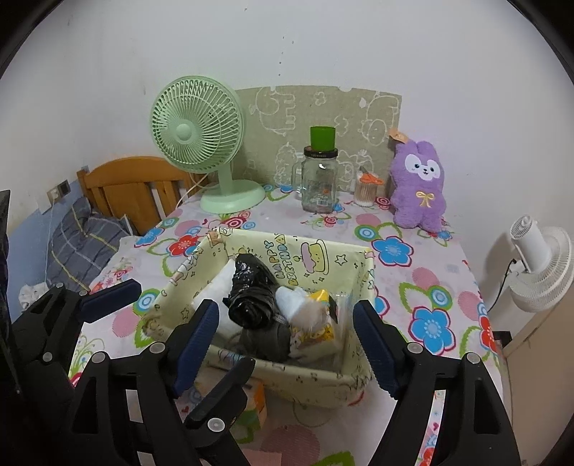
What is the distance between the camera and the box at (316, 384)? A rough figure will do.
Somewhere near 5 in.

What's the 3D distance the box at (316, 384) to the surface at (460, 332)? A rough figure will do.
~10 in

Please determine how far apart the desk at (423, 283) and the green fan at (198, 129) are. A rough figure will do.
Approximately 19 in.

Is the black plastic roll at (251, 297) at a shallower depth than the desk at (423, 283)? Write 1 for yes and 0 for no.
1

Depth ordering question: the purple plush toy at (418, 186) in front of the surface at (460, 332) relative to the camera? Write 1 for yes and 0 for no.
0

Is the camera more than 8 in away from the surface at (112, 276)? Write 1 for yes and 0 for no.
1

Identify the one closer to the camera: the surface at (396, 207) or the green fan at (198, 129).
The green fan at (198, 129) is closest.

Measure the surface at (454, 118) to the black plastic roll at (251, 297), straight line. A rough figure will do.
I get 24 in.

